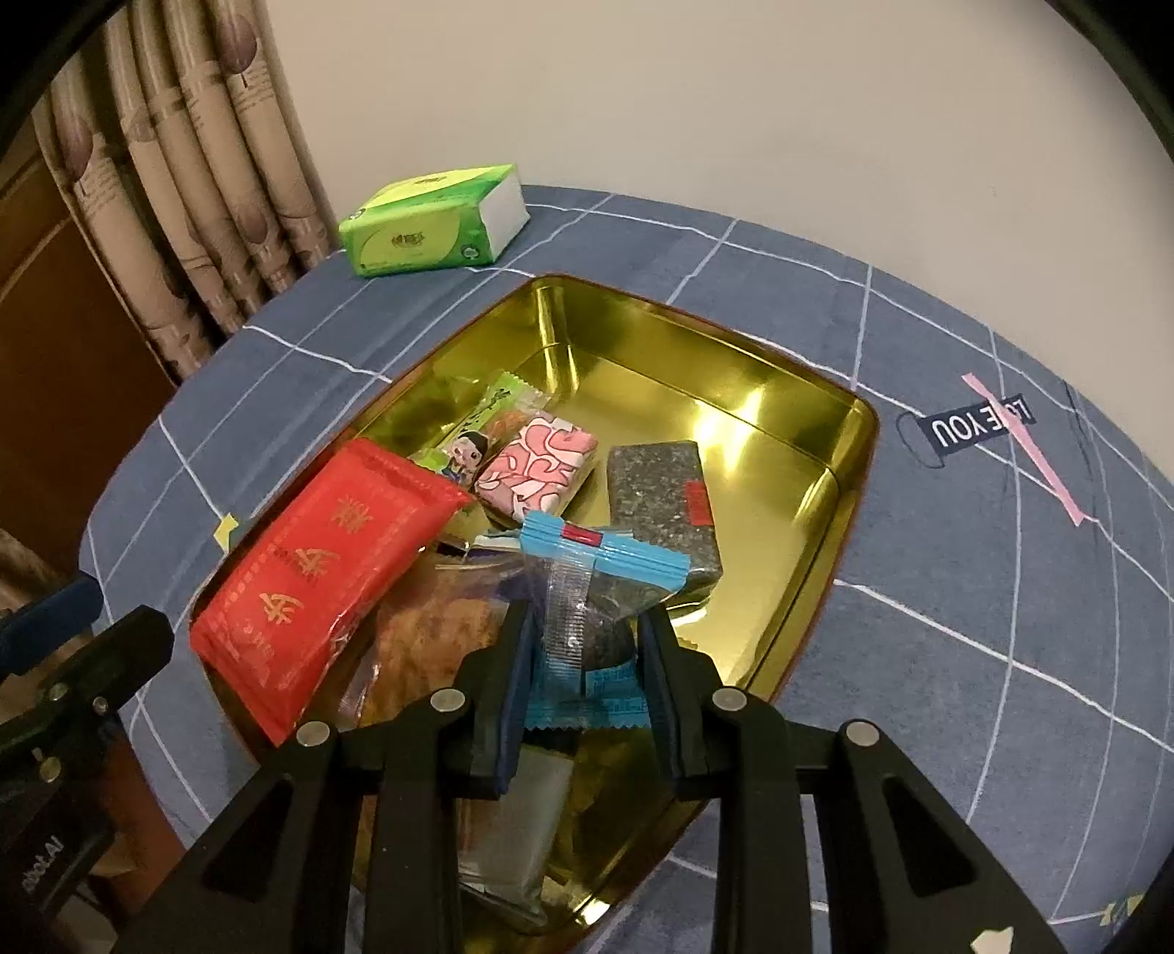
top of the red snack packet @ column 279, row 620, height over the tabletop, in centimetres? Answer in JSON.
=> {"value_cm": 5.9}
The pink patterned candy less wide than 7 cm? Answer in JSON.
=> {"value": true}
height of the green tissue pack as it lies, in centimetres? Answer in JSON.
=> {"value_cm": 6.2}
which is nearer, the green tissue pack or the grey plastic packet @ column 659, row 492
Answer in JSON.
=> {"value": "grey plastic packet"}
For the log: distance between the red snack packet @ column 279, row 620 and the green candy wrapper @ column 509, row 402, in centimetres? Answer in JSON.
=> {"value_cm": 14.3}
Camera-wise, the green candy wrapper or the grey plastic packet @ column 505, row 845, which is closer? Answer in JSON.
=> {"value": "grey plastic packet"}
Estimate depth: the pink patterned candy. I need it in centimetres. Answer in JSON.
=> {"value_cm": 17.5}
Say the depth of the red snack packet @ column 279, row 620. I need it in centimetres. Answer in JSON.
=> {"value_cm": 11.3}
